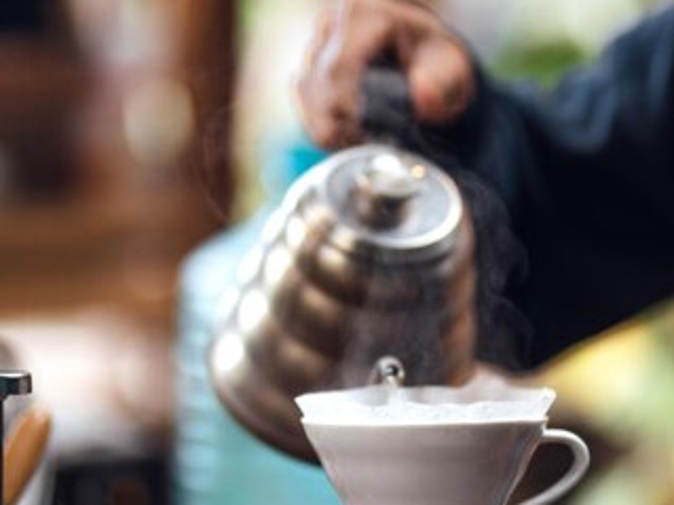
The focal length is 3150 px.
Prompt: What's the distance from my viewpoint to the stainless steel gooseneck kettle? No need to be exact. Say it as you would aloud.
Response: One hundred fifty-five centimetres.

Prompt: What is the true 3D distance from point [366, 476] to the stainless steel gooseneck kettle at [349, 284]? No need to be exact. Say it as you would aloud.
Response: Twenty-two centimetres.

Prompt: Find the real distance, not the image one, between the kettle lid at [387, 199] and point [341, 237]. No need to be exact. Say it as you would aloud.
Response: Three centimetres.

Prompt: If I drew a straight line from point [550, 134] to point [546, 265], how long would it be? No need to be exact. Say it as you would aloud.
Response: Eight centimetres.

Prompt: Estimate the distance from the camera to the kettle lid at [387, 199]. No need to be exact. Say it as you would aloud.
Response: One hundred fifty-five centimetres.

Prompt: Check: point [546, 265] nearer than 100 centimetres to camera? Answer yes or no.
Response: No.

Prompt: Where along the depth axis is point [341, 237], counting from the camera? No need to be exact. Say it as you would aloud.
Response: One hundred fifty-four centimetres.

